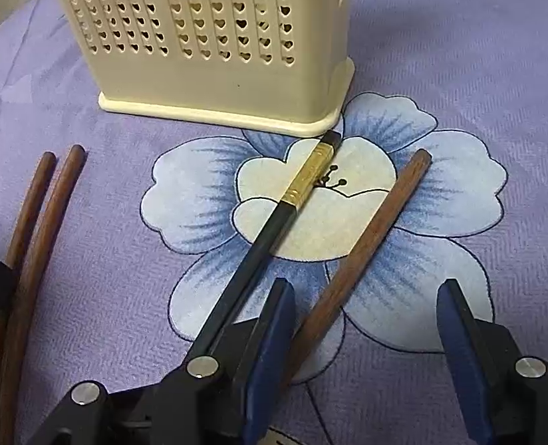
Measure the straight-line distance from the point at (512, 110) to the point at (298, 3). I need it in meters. 0.116 m.
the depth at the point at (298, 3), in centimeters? 12.3 cm.
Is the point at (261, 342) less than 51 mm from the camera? No.
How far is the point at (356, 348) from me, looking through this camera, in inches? 4.7 in.
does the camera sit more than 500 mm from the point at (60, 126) No.
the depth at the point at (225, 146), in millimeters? 176 mm.
